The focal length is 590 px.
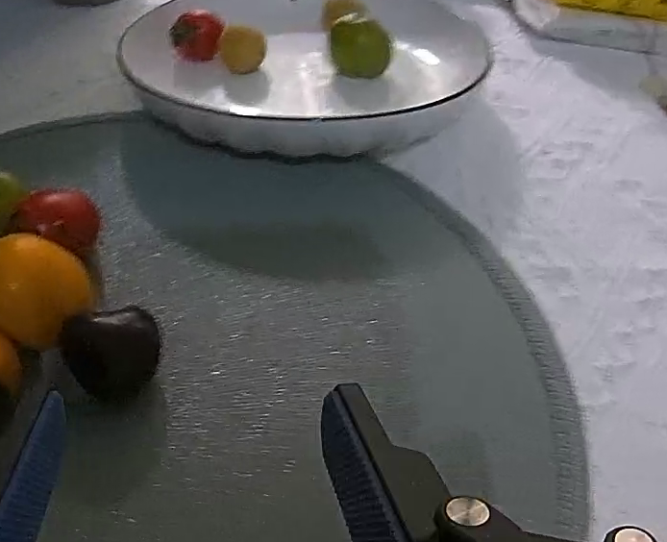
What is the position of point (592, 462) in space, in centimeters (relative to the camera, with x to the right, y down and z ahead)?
(7.7, 5.4, 15.3)

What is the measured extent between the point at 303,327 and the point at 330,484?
0.171ft

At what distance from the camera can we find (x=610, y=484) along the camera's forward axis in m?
0.148

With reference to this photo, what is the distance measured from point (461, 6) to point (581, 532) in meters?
0.342

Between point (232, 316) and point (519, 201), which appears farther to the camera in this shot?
point (519, 201)

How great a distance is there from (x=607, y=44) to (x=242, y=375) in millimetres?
320

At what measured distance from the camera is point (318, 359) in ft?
0.566

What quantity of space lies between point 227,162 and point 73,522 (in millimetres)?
154

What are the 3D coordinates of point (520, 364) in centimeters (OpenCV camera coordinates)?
(5.8, 2.8, 17.5)

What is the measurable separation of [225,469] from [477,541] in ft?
0.283

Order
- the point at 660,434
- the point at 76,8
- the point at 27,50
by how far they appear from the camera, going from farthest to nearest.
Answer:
the point at 76,8 → the point at 27,50 → the point at 660,434

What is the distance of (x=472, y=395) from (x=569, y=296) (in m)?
0.058

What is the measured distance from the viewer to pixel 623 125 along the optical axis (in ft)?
0.905

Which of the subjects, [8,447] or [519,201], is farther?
[519,201]

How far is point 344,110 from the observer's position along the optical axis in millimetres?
256

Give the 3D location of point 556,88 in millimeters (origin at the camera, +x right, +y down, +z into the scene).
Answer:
(126, -95, 298)

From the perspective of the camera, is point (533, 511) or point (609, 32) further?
point (609, 32)

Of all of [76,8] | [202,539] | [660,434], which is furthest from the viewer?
[76,8]

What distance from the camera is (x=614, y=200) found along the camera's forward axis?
0.768ft

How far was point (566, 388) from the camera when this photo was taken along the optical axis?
0.168 m

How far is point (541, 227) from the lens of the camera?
22.1 cm

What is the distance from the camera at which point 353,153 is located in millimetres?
222

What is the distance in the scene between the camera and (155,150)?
9.50 inches
